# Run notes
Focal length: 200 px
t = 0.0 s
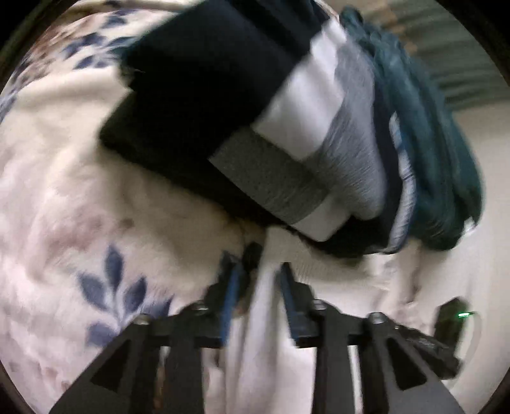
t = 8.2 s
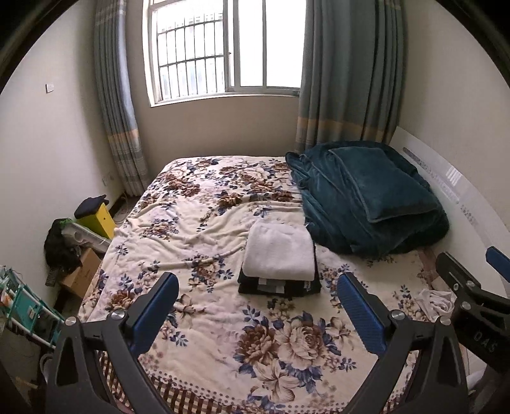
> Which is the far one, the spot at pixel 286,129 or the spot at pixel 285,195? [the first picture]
My answer is the spot at pixel 285,195.
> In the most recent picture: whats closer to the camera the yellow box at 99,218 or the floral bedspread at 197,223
The floral bedspread is in front.
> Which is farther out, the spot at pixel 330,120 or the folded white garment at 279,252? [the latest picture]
The spot at pixel 330,120 is the more distant one.
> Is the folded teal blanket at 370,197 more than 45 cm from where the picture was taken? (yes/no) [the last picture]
Yes
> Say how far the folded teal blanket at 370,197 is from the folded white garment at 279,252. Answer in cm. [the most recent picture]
roughly 47.1 cm
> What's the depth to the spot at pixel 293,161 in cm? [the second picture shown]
Its depth is about 120.9 cm.
